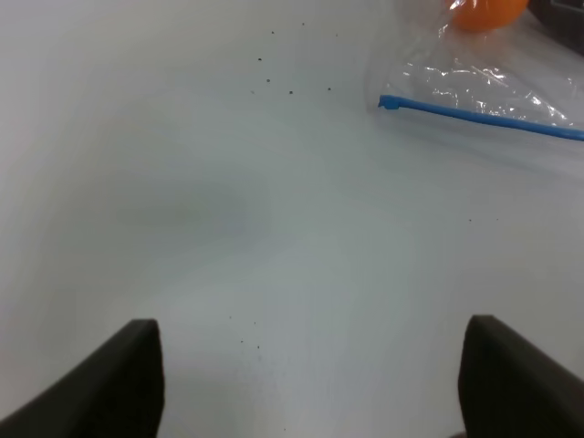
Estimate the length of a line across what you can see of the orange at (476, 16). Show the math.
True size ~ 6.0 cm
Edges: (453, 16), (518, 16)
Size in the image = 518 - 453 = 65 px
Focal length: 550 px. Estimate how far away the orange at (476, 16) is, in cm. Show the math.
Depth = focal length * true size / size in the image = 550 * 6.0 / 65 = 50.8 cm
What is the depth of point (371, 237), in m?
0.41
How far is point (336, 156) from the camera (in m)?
0.45
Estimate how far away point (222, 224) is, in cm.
41.0
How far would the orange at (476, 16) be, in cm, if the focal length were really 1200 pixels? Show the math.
Depth = focal length * true size / size in the image = 1200 * 6.0 / 65 = 110.8 cm
